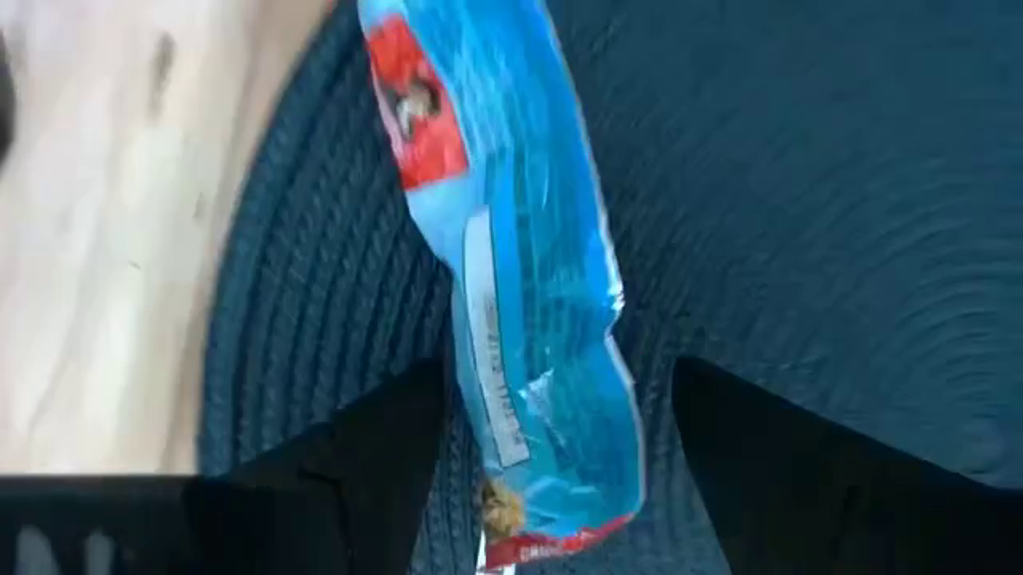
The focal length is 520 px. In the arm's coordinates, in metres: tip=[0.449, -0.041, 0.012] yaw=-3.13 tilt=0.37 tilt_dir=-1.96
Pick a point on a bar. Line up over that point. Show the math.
Bar: pixel (528, 304)
Going straight down, the gripper lands at: (563, 382)
Offset right in the image ≈ -0.011 m
Offset up in the image ≈ 0.017 m
Image right, in the arm's axes = (cos(yaw), sin(yaw)) = (cos(-3.13), sin(-3.13)) = (-1.000, -0.012)
Image up, in the arm's axes = (-sin(yaw), cos(yaw)) = (0.012, -1.000)
Move = offset right × image right + offset up × image up = -0.011 × (-1.000, -0.012) + 0.017 × (0.012, -1.000) = (0.011, -0.017) m
Target = tip + move = (0.449, -0.041) + (0.011, -0.017) = (0.460, -0.058) m
Length of the move = √(0.011² + (-0.017)²) = 0.02025 m
Lined up to begin with (within 0.02 m)? 0.02025 ≥ 0.02, so no
